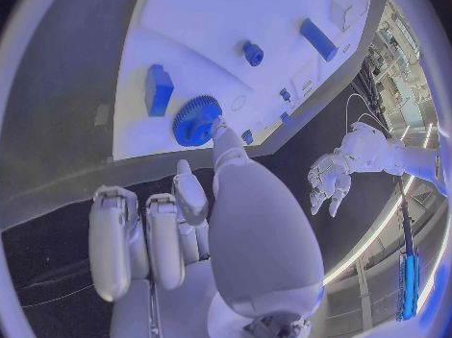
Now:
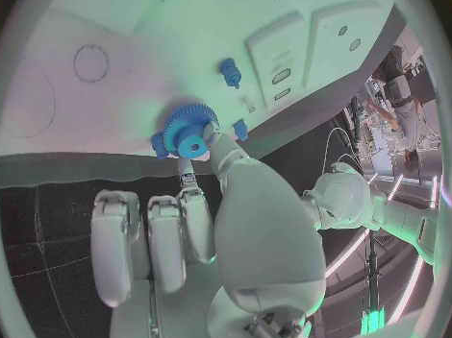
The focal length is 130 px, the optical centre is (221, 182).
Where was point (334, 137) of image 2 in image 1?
[354, 101]
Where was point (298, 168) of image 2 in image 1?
[328, 134]
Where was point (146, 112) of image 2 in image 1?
[246, 117]
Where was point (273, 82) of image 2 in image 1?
[303, 86]
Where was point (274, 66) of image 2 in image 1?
[303, 80]
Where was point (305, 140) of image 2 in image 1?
[330, 108]
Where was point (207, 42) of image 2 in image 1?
[277, 83]
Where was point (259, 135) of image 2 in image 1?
[294, 115]
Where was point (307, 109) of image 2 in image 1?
[325, 87]
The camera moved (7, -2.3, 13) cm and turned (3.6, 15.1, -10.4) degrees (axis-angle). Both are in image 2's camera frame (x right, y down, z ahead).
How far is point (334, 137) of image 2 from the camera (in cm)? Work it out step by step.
In image 1: (354, 101)
Lens distortion: too large to triangulate
Depth ≈ 50.6 cm
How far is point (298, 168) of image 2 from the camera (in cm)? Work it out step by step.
In image 1: (328, 134)
Lens distortion: too large to triangulate
Depth ≈ 63.3 cm
